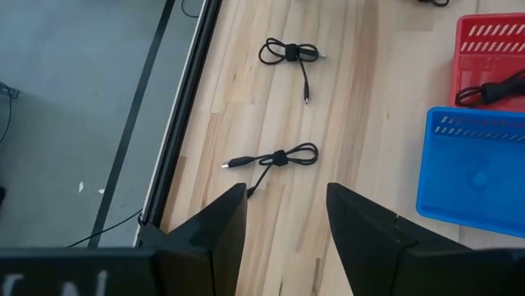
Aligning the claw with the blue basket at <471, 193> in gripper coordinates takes 22.2 cm to the right and 9.1 cm down.
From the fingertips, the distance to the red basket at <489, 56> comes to 36.0 cm.
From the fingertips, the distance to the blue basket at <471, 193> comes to 29.2 cm.
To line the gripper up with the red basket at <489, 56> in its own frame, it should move 26.1 cm to the right and 5.4 cm up.
